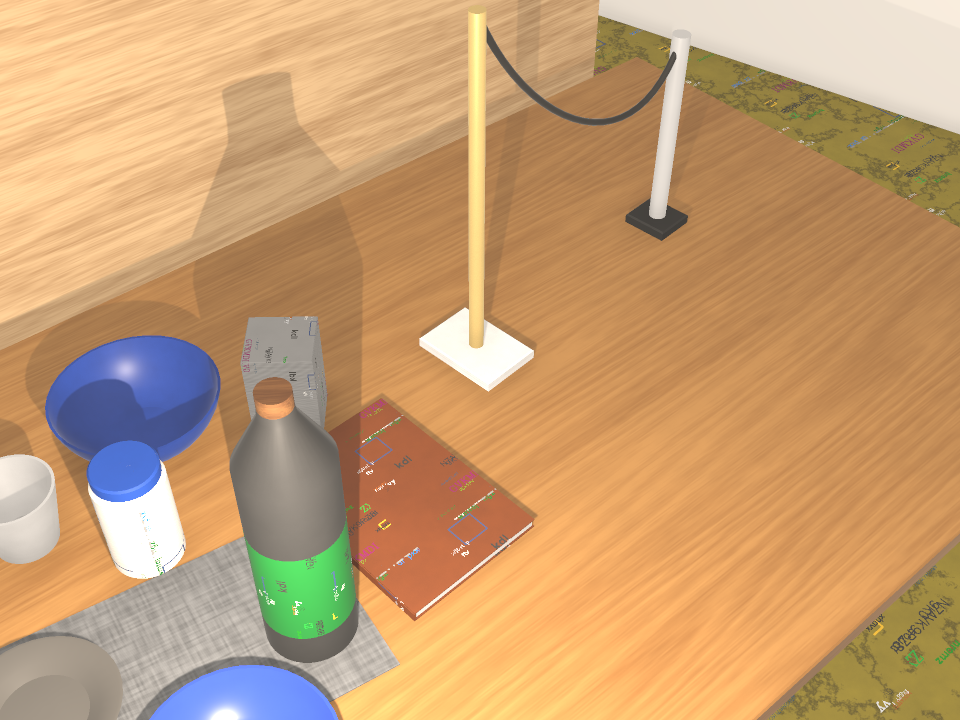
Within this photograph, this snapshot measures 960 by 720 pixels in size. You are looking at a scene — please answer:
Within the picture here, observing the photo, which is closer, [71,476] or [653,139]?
[71,476]

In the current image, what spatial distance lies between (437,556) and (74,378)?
0.455 m

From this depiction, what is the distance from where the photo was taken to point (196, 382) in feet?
4.202

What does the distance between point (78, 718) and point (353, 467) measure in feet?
1.185

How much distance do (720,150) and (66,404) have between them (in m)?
0.974

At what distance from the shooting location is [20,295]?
1.462 meters

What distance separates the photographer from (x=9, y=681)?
3.382 feet

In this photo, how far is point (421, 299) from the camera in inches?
56.27

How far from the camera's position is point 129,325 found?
1392mm

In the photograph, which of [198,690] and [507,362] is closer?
[198,690]

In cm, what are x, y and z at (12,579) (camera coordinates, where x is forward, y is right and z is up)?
(112.3, -45.8, -21.5)

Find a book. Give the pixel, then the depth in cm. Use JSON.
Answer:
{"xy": [417, 510], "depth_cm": 117.2}

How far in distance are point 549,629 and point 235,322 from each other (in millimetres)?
565

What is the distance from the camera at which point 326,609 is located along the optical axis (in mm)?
1009

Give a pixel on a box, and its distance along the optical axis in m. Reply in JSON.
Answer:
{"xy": [286, 359], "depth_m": 1.175}

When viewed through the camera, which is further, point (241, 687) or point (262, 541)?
point (241, 687)

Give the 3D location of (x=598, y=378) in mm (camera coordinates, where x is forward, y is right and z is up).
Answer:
(1329, 137, -21)

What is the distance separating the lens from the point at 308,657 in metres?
1.050

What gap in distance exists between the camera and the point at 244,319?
4.596 feet
